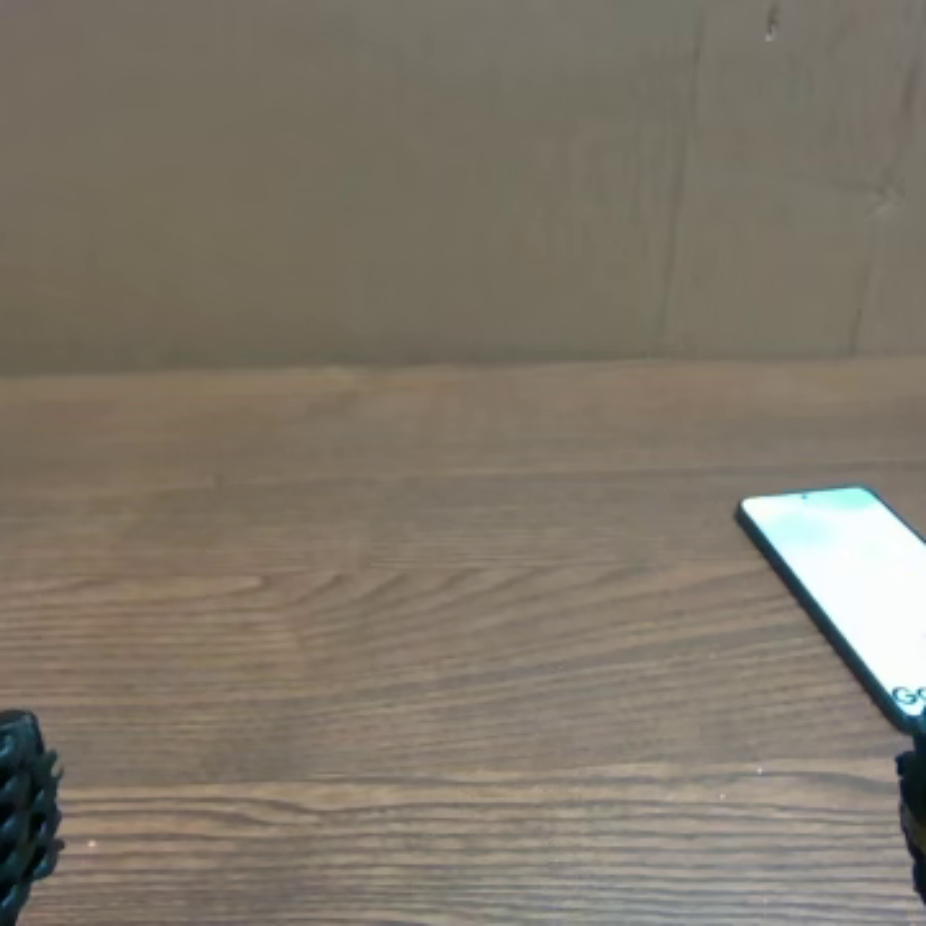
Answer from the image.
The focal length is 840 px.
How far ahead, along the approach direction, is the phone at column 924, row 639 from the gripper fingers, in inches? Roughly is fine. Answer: 8
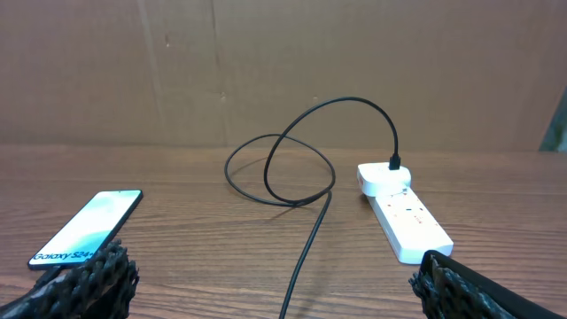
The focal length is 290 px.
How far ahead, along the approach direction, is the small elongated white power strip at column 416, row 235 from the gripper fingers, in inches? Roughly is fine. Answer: 8
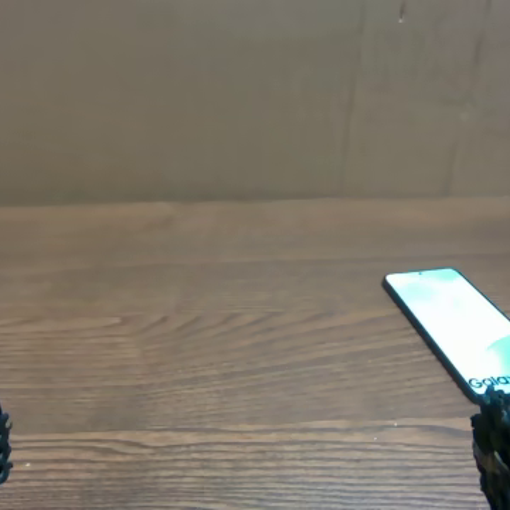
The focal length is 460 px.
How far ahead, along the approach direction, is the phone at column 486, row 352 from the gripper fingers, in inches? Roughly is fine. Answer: 8
